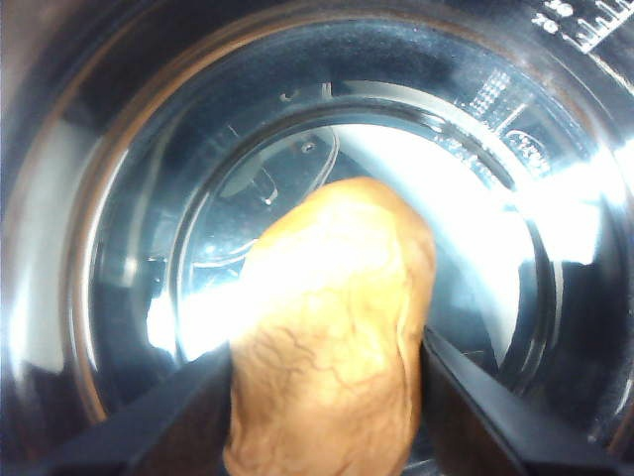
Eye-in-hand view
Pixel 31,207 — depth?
Approximately 0.127 meters

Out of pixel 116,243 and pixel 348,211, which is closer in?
Pixel 348,211

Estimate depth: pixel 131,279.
Approximately 0.158 meters

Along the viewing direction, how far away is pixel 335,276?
Approximately 0.098 meters

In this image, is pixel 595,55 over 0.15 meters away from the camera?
No

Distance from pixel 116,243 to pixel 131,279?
Approximately 0.014 meters

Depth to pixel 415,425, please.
Approximately 0.100 meters

